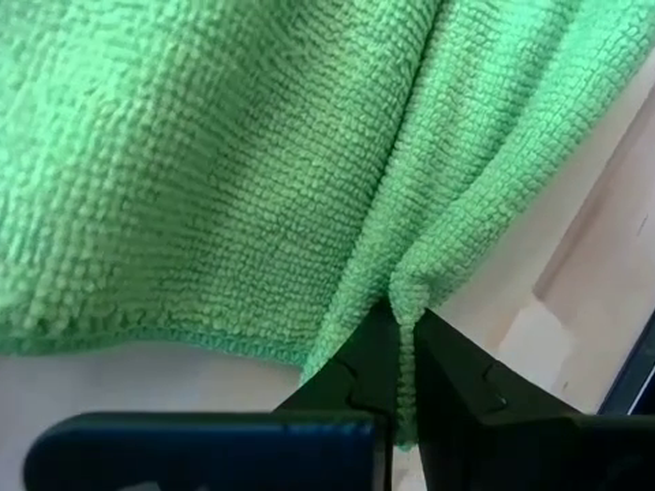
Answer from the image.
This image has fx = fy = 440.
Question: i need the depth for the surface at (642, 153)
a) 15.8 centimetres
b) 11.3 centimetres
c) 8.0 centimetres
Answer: a

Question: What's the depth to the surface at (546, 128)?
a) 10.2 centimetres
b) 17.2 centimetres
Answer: a

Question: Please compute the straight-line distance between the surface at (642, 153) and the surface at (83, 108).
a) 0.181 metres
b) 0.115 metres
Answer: a

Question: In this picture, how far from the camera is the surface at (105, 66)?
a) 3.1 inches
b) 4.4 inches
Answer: a

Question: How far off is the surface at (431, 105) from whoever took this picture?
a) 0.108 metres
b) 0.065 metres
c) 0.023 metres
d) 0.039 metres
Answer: a

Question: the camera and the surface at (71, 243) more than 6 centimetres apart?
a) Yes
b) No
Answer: a

